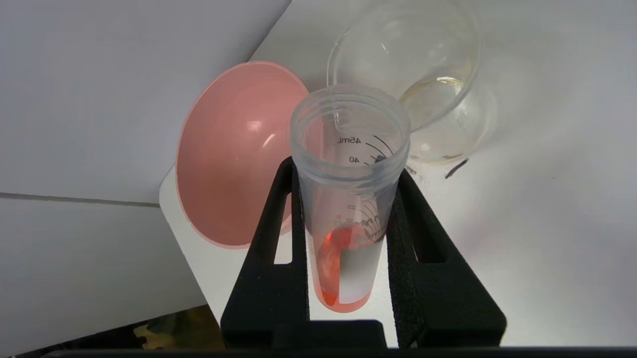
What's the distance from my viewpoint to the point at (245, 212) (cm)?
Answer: 30.2 centimetres
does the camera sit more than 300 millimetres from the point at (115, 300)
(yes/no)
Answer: Yes
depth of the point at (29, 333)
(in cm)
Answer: 43.4 centimetres
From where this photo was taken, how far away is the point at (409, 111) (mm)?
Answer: 263 millimetres
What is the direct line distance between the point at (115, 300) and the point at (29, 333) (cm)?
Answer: 10.3 centimetres
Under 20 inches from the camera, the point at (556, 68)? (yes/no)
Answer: Yes
